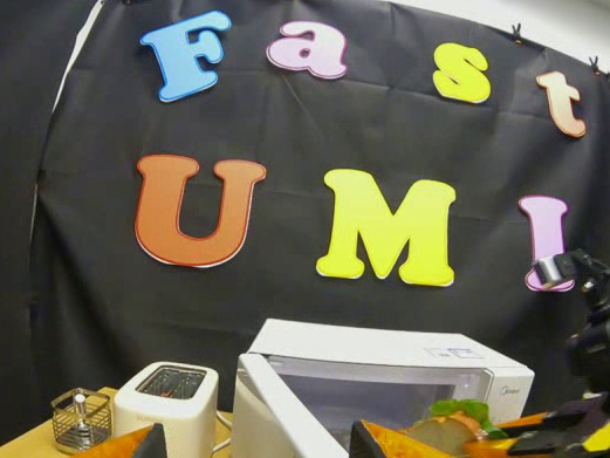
Question: distance from camera to the spot at (173, 33) (metres)?
Answer: 0.889 m

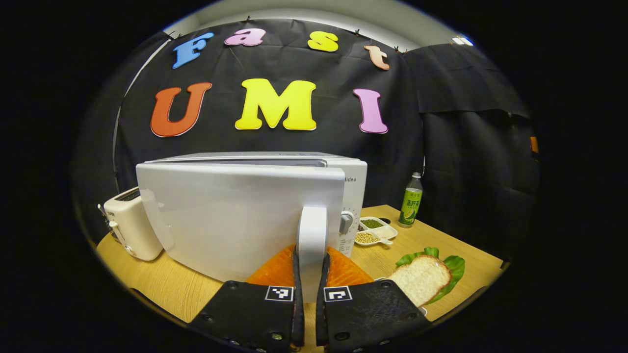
Question: distance from camera to the spot at (417, 120) (metres)?
Answer: 0.729 m

